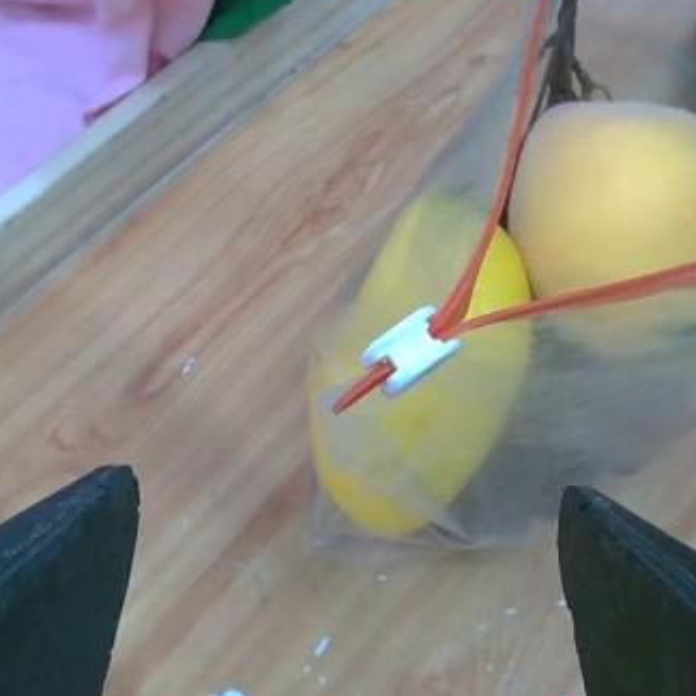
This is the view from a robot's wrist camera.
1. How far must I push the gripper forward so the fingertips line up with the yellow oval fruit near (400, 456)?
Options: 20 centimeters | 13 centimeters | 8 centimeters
8 centimeters
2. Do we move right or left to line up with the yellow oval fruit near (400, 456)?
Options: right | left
right
